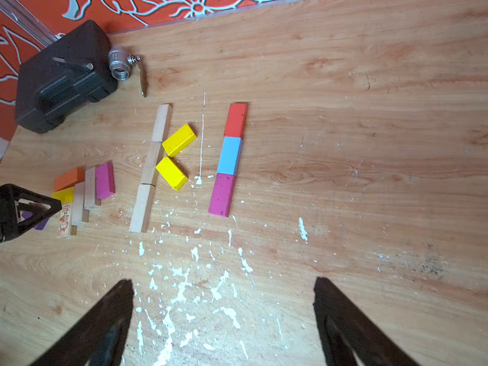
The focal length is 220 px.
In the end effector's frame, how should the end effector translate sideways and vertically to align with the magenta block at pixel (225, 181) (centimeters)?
The sideways and vertical offset from the gripper's axis to the magenta block at pixel (225, 181) is 0.1 centimeters left and 8.4 centimeters down.
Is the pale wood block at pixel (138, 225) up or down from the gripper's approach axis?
For pointing at the pale wood block at pixel (138, 225), the required vertical shift in gripper coordinates is down.
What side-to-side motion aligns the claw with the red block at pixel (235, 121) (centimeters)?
About 1.7 centimeters right, I think.
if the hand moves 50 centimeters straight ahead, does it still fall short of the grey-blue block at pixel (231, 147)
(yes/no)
No
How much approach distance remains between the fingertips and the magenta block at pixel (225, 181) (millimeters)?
234 millimeters forward.
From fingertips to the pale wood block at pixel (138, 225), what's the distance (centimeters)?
About 30.6 centimeters straight-line.
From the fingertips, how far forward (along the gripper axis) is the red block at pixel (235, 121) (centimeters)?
It's 30.2 centimeters.
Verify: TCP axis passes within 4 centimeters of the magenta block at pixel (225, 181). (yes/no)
No
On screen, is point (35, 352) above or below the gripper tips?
Point (35, 352) appears below the gripper tips in the picture.
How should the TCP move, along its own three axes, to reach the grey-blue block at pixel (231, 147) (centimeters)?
Go 1.0 centimeters right, 4.6 centimeters down and 27.0 centimeters forward.
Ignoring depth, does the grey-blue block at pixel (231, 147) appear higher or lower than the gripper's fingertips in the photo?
The grey-blue block at pixel (231, 147) is higher in the photo.
